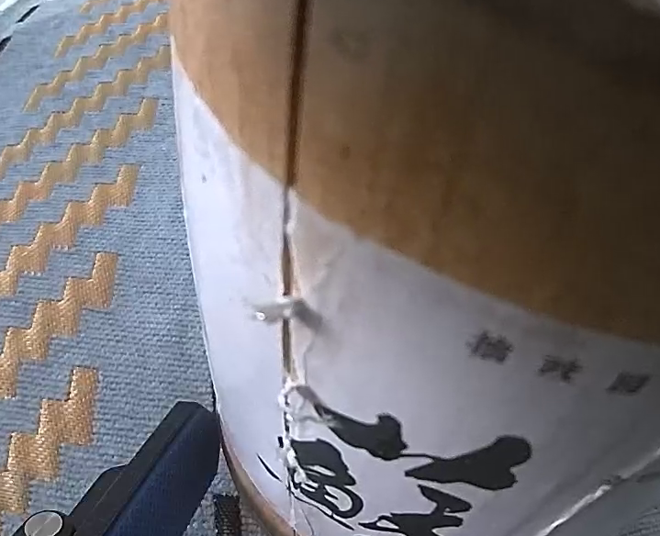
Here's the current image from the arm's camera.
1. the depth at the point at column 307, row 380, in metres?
Maybe 0.158 m.
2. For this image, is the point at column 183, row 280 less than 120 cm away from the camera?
Yes.
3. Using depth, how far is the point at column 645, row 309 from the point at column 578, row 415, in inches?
That's roughly 1.6 in.
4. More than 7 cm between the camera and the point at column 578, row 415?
Yes.
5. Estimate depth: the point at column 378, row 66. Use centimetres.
The depth is 8.1 cm.
